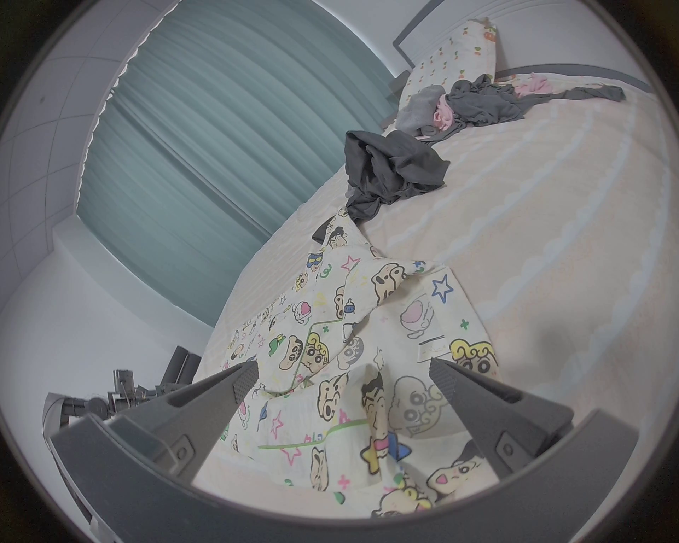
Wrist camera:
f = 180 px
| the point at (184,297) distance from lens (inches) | 70.9 |
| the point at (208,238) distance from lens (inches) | 59.8 |
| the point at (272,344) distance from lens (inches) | 12.1 |
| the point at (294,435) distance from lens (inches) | 5.2 |
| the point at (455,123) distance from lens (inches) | 12.5 |
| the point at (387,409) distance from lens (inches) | 4.4 |
